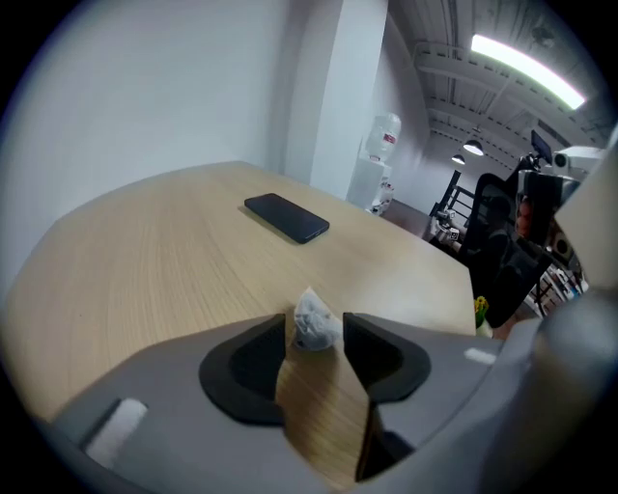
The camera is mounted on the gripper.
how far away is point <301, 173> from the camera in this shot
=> 85.1 centimeters, roughly.
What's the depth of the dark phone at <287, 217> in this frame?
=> Roughly 23.0 centimeters.
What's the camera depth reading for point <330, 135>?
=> It's about 74.3 centimeters away.
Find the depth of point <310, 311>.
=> Roughly 11.3 centimeters.
